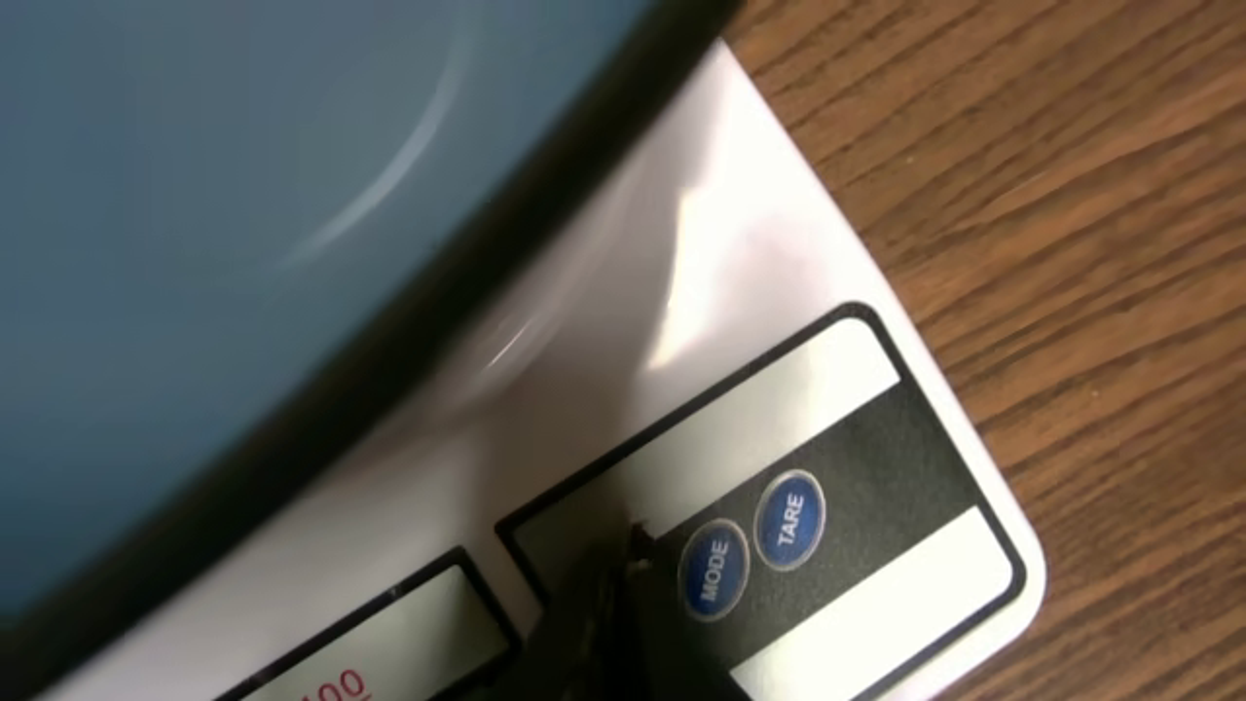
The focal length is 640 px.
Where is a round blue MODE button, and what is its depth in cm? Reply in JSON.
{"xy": [715, 552], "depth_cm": 9.8}
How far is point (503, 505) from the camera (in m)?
0.096
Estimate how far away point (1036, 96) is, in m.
0.128
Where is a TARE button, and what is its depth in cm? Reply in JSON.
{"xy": [789, 522], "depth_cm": 9.9}
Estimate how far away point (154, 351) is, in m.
0.100
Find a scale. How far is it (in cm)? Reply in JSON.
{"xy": [721, 409], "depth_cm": 9.8}
